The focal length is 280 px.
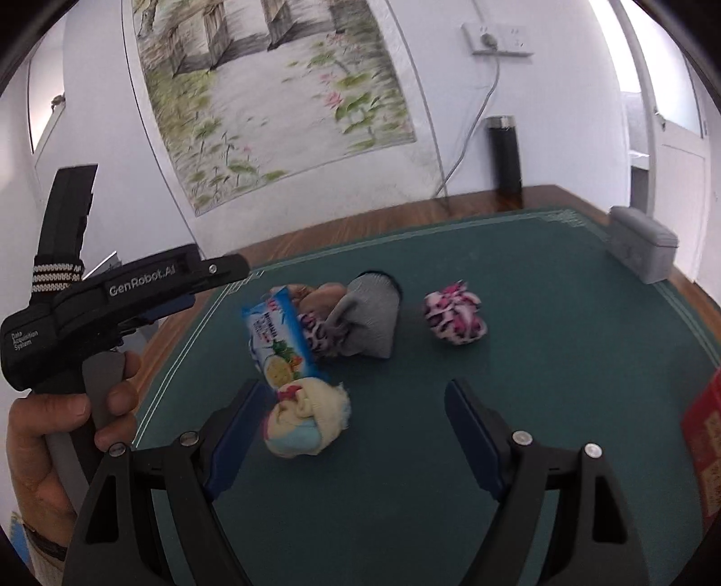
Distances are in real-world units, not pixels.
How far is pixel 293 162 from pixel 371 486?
684mm

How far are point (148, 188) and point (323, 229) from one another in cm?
60.4

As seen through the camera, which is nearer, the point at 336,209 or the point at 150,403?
the point at 150,403

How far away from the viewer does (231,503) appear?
183mm

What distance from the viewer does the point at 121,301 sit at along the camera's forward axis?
0.097 m

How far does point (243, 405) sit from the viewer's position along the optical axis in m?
0.088

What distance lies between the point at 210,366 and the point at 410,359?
275mm

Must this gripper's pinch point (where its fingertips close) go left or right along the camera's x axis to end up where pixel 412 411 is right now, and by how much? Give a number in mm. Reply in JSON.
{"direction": "right", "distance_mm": 48}

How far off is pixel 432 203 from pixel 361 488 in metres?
0.606

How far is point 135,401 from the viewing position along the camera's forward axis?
120mm

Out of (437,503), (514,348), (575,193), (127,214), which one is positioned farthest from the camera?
(127,214)

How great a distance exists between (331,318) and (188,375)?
0.850ft

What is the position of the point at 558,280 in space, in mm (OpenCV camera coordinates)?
(260, -35, 283)

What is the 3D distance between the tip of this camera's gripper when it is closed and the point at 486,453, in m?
0.073

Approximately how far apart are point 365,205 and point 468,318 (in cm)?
51.6

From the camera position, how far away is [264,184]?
0.651m

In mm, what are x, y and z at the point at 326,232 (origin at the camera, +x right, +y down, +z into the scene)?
(-66, -177, 635)

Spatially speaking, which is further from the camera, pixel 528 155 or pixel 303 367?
pixel 528 155

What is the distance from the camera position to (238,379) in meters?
0.313

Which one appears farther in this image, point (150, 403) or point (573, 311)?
point (150, 403)

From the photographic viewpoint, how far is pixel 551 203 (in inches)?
18.10

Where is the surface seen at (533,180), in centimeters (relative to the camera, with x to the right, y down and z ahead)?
(47.4, -33.9, 56.7)

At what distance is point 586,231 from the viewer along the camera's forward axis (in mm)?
343

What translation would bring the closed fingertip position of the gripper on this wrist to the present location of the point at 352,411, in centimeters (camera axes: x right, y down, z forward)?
(-0.4, 5.7, 10.9)

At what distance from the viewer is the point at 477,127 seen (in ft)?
1.688

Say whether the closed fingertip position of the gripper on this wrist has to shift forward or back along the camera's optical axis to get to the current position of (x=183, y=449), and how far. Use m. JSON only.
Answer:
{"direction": "back", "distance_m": 0.067}

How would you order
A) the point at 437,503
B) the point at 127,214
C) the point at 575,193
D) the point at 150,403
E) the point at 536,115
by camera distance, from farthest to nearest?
the point at 127,214
the point at 575,193
the point at 536,115
the point at 150,403
the point at 437,503
